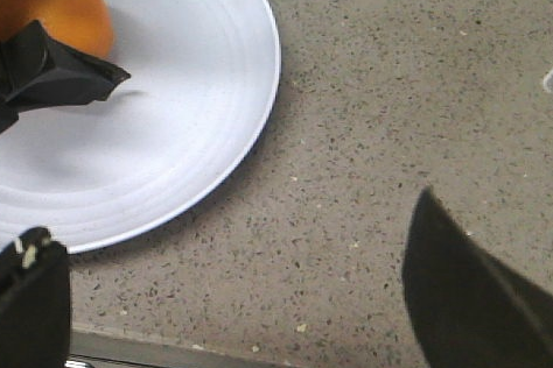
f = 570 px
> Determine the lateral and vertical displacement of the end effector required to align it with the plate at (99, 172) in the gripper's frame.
left by 6.6 cm, then down by 6.3 cm
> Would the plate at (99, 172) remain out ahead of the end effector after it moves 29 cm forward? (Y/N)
N
